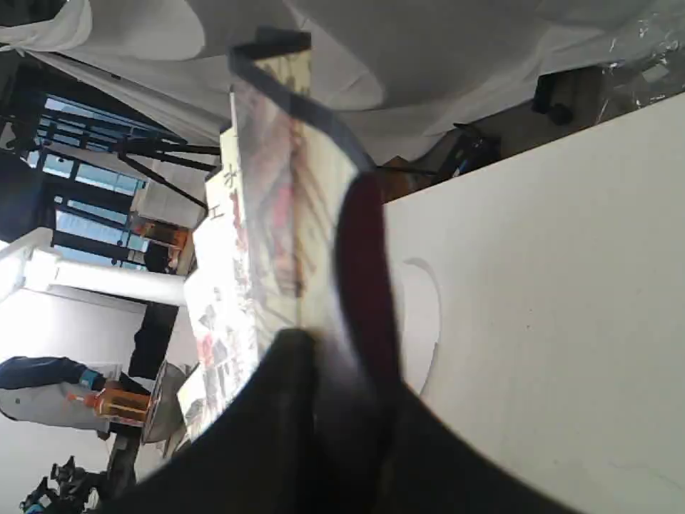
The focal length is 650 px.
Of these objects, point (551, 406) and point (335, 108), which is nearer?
point (551, 406)

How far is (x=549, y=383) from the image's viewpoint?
39.4cm

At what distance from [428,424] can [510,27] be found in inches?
71.43

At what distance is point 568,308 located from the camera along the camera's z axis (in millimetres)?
392

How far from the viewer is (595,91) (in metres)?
1.63

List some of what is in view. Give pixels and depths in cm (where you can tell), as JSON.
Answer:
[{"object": "fan leaf", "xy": [273, 214]}, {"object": "lamp post", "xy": [103, 279], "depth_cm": 49.3}]

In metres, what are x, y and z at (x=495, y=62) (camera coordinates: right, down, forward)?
(0.455, -0.578, 1.911)

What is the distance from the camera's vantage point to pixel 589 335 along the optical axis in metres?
0.37

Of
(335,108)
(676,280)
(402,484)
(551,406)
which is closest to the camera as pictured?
(402,484)

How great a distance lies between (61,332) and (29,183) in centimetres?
83.8

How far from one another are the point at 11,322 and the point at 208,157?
1.71 m

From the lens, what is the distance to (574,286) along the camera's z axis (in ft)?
1.28

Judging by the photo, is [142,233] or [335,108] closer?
[335,108]

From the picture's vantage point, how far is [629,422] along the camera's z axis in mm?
329

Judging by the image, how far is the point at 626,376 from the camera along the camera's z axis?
0.34 meters

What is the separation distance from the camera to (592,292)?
1.230 feet

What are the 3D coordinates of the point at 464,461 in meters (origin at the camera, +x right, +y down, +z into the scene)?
(0.013, 0.023, 0.073)

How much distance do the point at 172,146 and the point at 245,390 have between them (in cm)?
260.7
